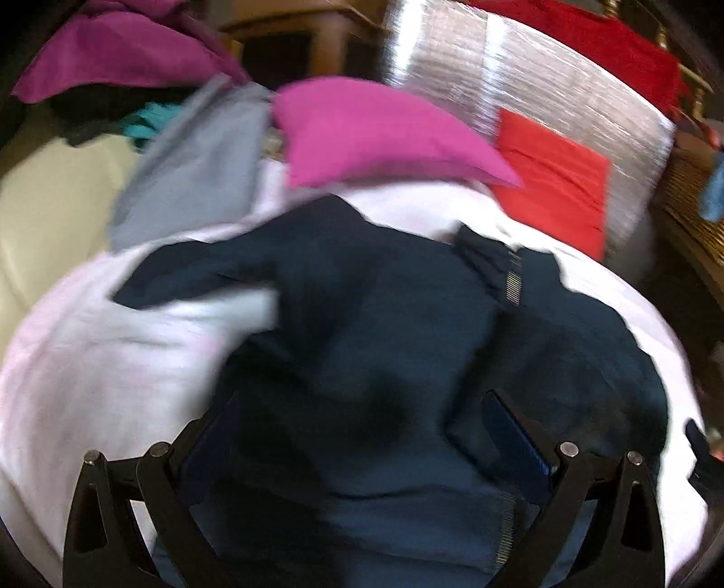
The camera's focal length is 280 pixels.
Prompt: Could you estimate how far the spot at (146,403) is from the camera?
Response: The depth is 16.9 cm.

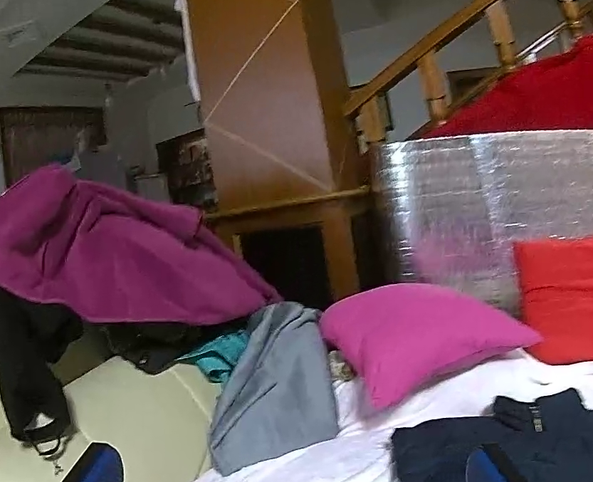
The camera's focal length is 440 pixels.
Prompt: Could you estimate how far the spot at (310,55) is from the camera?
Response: The depth is 116.3 cm.

